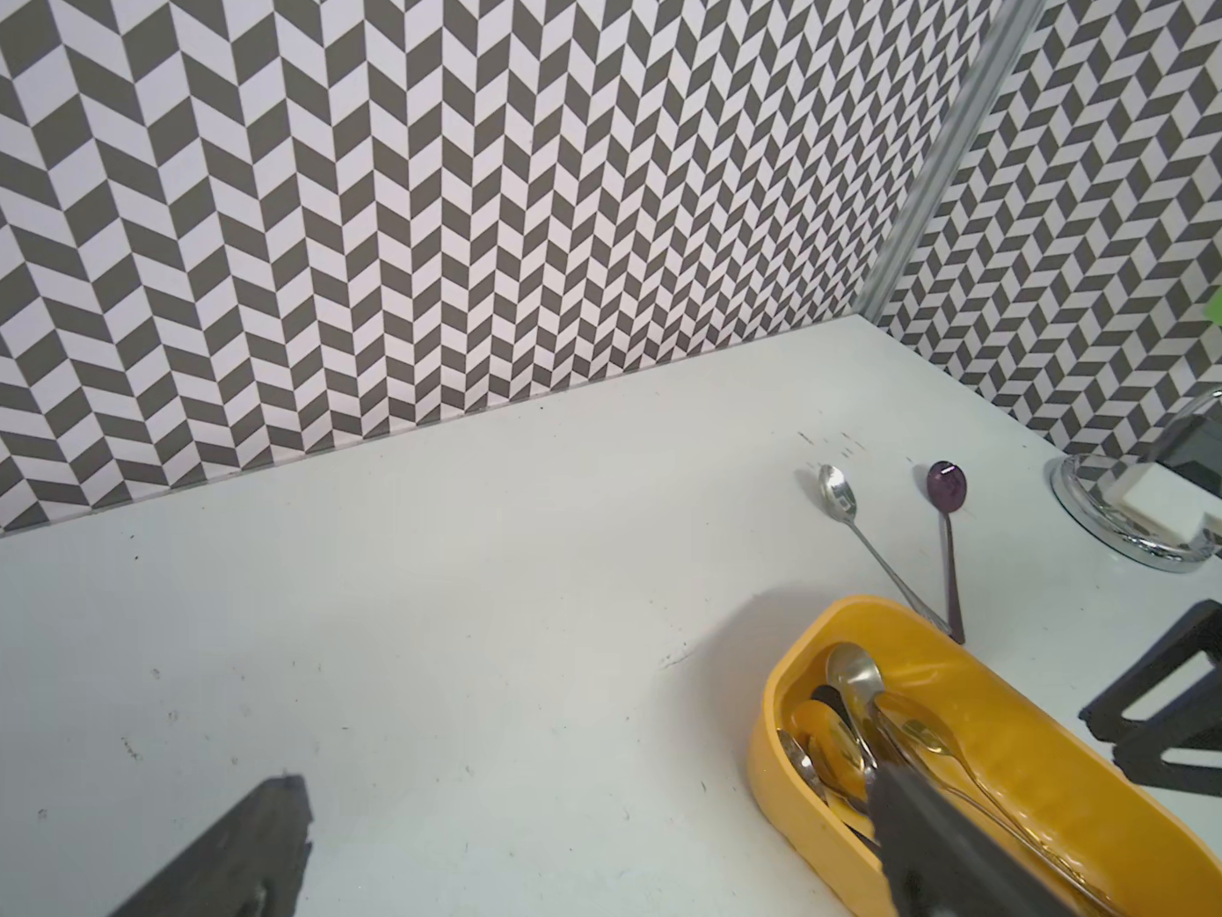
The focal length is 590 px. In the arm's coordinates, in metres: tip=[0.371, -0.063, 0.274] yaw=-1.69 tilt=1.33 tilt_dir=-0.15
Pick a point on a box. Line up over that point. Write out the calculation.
Box: at (789, 794)
Going straight down, the gripper lands: below the image
Gap right in the image ≈ 0.165 m
Gap up in the image ≈ 0.089 m
Image right, in the arm's axes = (cos(yaw), sin(yaw)) = (cos(-1.69), sin(-1.69)) = (-0.119, -0.993)
Image up, in the arm's axes = (-sin(yaw), cos(yaw)) = (0.993, -0.119)
Move = gap right × image right + gap up × image up = 0.165 × (-0.119, -0.993) + 0.089 × (0.993, -0.119) = (0.069, -0.174) m
Target = tip + move = (0.371, -0.063) + (0.069, -0.174) = (0.440, -0.237) m
Distance to move = √(0.069² + (-0.174)²) = 0.187 m
Lined up to begin with (within 0.02 m)? 0.187 ≥ 0.02, so no
